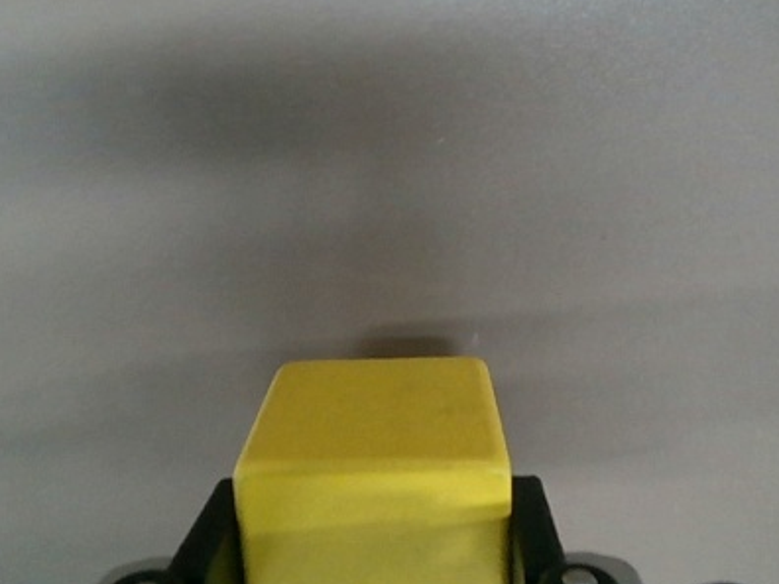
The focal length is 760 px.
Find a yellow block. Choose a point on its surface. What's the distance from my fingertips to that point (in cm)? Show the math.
Where the fingertips would meet: at (379, 514), depth ~ 16.4 cm
Yellow block: at (374, 470), depth ~ 13.1 cm
Forward = object depth - fingertip depth = 13.1 - 16.4 = -3.3 cm
Right of the fingertips ~ 0.1 cm
Down from the fingertips ~ -2.0 cm
Distance = sqrt(forward**2 + right**2 + down**2) = sqrt((-3.3)**2 + 0.1**2 + (-2.0)**2) = 3.9 cm
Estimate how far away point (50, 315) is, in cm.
19.3
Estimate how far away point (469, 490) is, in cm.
13.1
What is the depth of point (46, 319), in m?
0.193
